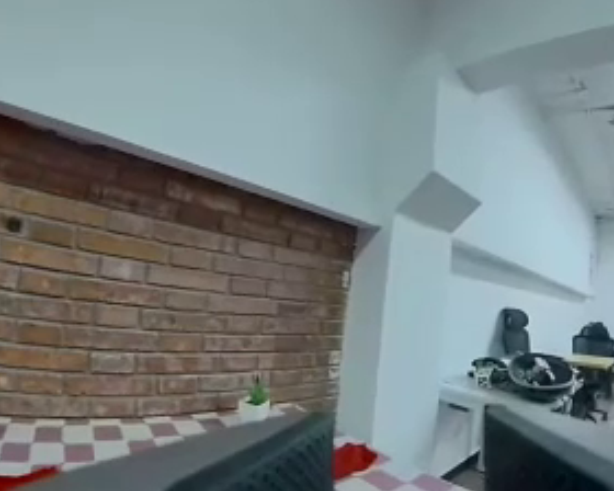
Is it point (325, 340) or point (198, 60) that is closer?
point (198, 60)

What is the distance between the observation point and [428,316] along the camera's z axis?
1274 mm

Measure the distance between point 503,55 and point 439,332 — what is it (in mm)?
1180

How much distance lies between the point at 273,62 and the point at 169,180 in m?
0.447

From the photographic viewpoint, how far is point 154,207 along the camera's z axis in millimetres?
908

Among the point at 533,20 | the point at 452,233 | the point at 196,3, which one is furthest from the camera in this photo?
the point at 452,233

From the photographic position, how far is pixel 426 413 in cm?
124.5

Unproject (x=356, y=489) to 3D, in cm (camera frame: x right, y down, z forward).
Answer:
(7.3, 50.4, 59.1)

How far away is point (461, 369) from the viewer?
179.6 cm

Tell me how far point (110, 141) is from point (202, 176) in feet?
0.937

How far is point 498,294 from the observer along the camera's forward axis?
2133 mm

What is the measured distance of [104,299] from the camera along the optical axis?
828mm

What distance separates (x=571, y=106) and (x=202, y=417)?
3.443 m

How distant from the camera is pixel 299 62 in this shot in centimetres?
100.2

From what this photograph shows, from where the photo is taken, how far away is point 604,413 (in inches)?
92.51

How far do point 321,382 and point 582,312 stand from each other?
16.972 ft

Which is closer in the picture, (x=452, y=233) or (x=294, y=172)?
(x=294, y=172)

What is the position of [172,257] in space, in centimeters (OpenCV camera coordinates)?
(-37.1, 3.2, 93.4)

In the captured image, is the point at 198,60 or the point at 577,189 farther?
the point at 577,189

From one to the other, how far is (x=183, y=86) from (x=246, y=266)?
0.536 metres

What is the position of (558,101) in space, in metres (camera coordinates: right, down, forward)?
(2.145, -1.342, 2.253)

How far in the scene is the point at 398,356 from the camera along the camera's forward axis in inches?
45.81

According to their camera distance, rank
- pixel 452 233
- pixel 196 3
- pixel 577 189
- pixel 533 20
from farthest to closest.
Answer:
pixel 577 189
pixel 452 233
pixel 533 20
pixel 196 3
